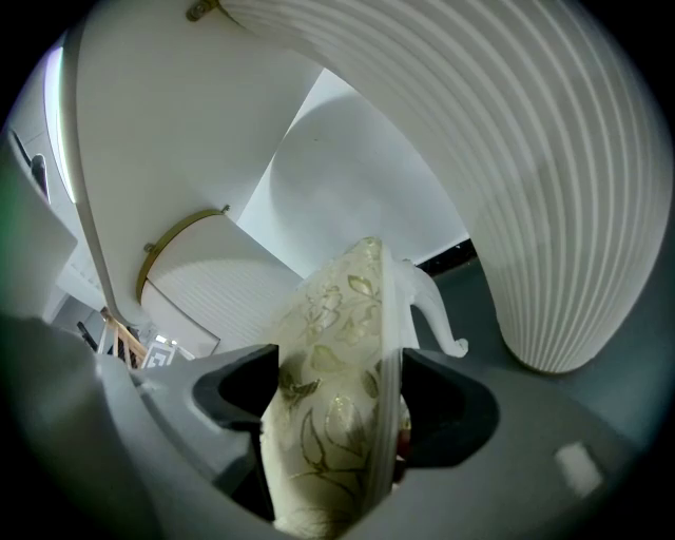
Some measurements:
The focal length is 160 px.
distance camera the spot at 326,390
(Unit: cm) Use a full sentence. The estimated depth of the spot at 326,390 from the camera is 6.9 cm.
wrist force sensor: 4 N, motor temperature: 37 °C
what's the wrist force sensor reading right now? it reads 4 N
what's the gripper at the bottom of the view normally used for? it's used for grabbing and holding things.
I'm trying to figure out if the spot at pixel 487,266 or the spot at pixel 293,190 is closer to the camera. Which? Use a full sentence. Checking the spot at pixel 487,266 against the spot at pixel 293,190, the one with less depth is the spot at pixel 487,266.
how much further back is the spot at pixel 291,214 compared to the spot at pixel 398,184
(Unit: cm) Use a full sentence. The difference in camera distance, the spot at pixel 291,214 minus the spot at pixel 398,184, is 17.3 cm.
Of the two, the spot at pixel 218,321 and the spot at pixel 468,333, which one is farther back? Use a full sentence. Of the spot at pixel 218,321 and the spot at pixel 468,333, the one with the larger depth is the spot at pixel 468,333.
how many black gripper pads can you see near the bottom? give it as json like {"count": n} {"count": 2}
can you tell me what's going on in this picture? this is a wide, round fisheye view with dark corners, looking past a gripper at an object with a leafy, flowery pattern. around it are big pale curved surfaces, some of them ribbed, and a plain white panel sits behind. part of a room shows at the far left.
